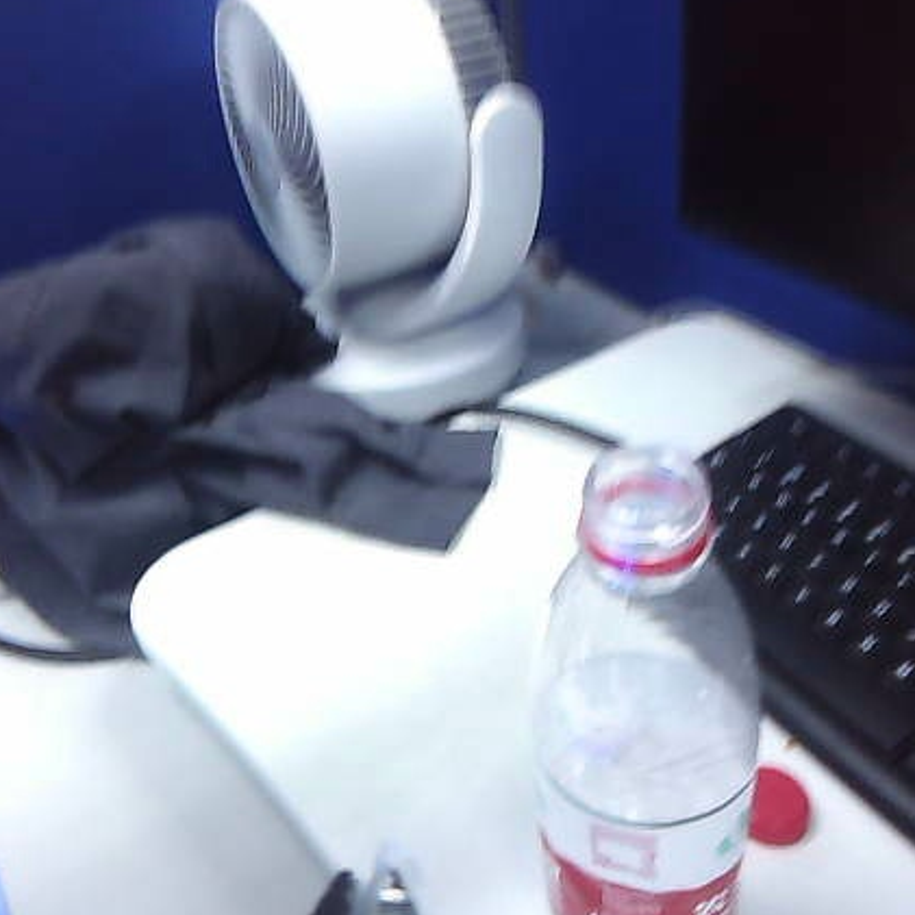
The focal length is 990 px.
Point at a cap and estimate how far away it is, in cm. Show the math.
Pixel: (779, 807)
Edges: (777, 845), (788, 775)
Span in pixels = √((788 - 777)² + (845 - 775)²) = 71 px
Actual span ≈ 2.9 cm
Distance = focal length × actual span / span in pixels = 990 × 2.9 / 71 = 40.4 cm
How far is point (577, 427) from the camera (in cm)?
62.2
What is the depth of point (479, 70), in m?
0.609
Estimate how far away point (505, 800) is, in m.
0.428
